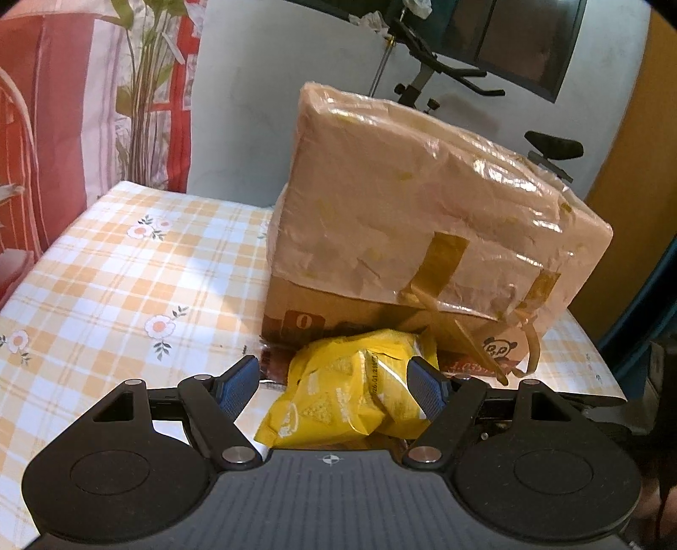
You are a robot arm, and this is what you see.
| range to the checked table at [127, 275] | 30.6 cm |
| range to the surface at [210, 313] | 30.4 cm |
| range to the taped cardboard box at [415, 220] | 20.4 cm |
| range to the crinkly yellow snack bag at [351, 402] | 18.1 cm |
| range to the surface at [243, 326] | 30.4 cm |
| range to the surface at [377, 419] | 17.9 cm |
